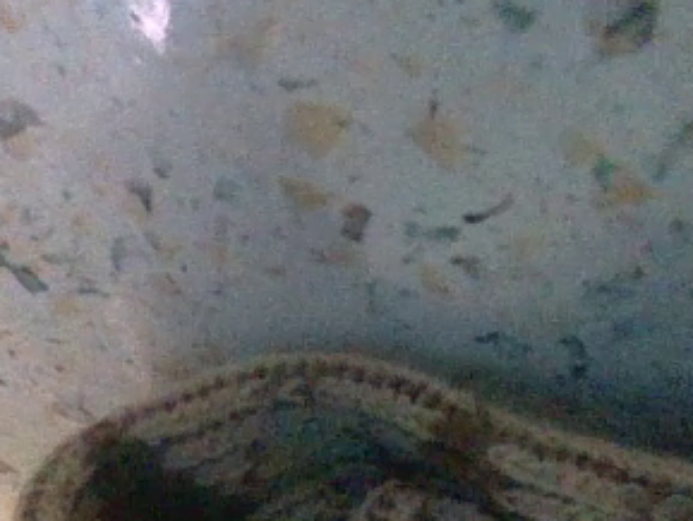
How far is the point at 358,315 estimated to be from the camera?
0.066 meters

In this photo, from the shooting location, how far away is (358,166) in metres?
0.058

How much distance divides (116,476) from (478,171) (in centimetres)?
3.5

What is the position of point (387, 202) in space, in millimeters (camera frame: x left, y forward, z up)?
(-2, 60, 3)

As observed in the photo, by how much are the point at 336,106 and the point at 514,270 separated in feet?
0.052

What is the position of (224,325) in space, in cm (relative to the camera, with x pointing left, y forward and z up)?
(0.9, 6.8, -0.5)

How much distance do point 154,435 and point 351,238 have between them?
0.072ft

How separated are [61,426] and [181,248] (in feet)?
0.082

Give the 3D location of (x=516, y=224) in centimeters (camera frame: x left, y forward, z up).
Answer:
(-1.0, 6.0, 0.2)

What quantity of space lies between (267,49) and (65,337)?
0.099ft

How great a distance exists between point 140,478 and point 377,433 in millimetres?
19

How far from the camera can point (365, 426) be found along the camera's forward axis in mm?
68

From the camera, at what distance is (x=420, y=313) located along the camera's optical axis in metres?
0.065

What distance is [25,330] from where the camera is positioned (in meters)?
0.072

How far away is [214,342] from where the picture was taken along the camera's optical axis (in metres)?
0.070

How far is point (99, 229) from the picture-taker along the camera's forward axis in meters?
0.064

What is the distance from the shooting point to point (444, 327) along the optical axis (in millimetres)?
66

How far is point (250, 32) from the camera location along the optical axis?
2.12 inches
